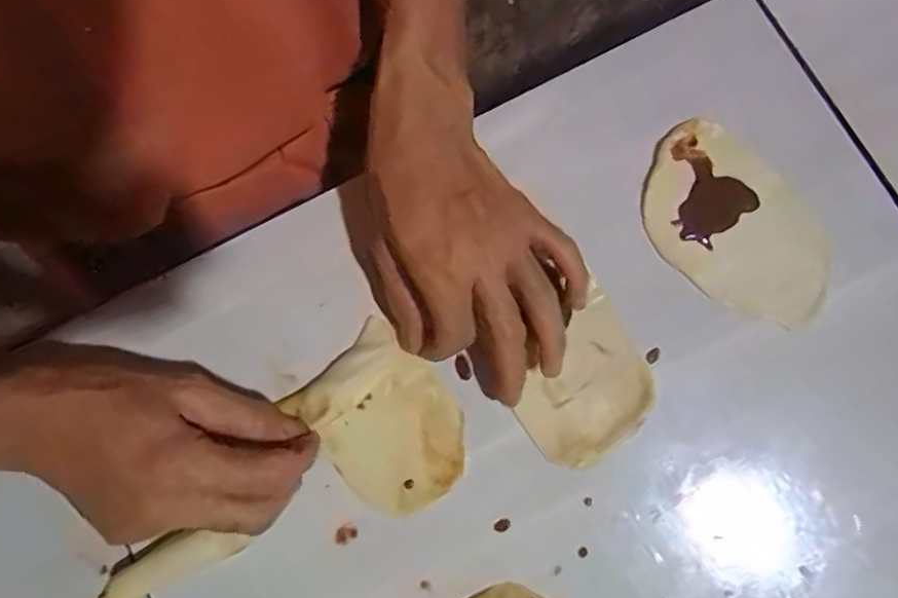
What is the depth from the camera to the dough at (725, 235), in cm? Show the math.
Opposite edges: (653, 154), (820, 308)
Real size across the line of sight ≈ 14.1 cm
Size in the image = √((820 − 653)² + (308 − 154)²) = 227 px
Focal length ≈ 570 px
Depth = focal length × real size / size in the image = 570 × 14.1 / 227 = 35.4 cm
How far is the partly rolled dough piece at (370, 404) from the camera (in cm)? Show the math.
Opposite edges: (332, 362), (450, 490)
Real size across the line of sight ≈ 9.9 cm
Size in the image = √((450 − 332)² + (490 − 362)²) = 174 px
Depth = focal length × real size / size in the image = 570 × 9.9 / 174 = 32.4 cm
